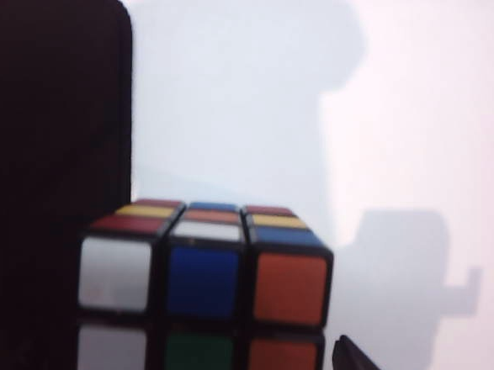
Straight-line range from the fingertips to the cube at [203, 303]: 1.8 centimetres.
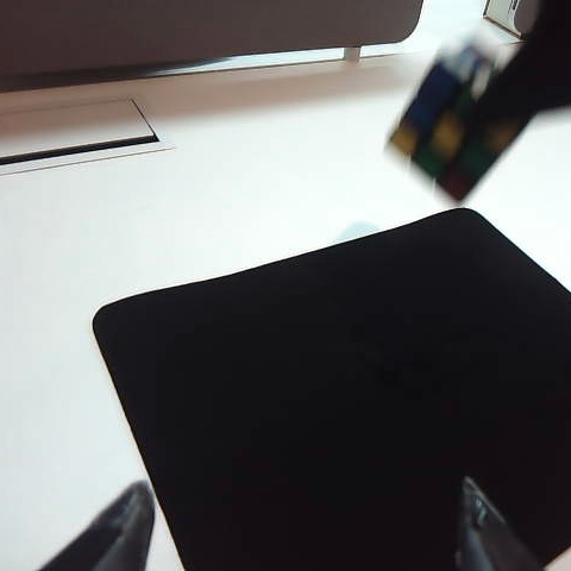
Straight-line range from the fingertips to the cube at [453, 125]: 24.0 centimetres.
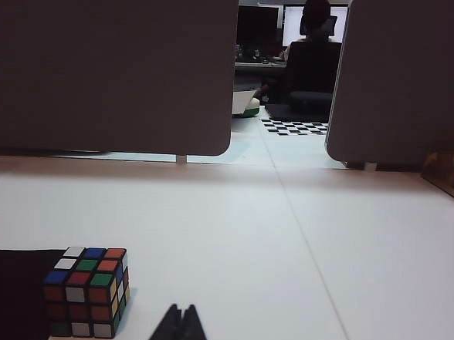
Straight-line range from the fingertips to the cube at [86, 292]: 22.9 centimetres.
